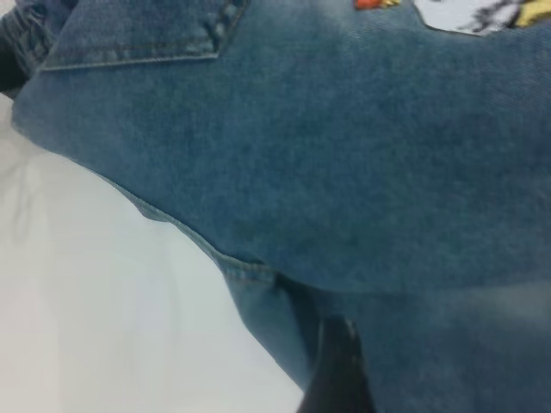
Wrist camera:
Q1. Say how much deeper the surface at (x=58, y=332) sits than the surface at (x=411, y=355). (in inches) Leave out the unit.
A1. 5.4

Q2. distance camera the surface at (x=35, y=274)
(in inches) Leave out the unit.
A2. 13.5

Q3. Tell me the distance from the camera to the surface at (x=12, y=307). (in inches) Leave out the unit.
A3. 13.6

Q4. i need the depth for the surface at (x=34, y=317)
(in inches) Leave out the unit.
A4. 13.2

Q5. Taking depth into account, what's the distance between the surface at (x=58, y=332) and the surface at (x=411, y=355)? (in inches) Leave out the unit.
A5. 9.0

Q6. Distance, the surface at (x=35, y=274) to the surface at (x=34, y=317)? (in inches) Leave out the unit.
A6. 1.1

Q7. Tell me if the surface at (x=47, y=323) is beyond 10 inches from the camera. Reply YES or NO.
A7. YES

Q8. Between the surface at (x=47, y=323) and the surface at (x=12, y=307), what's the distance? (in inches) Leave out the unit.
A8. 1.3

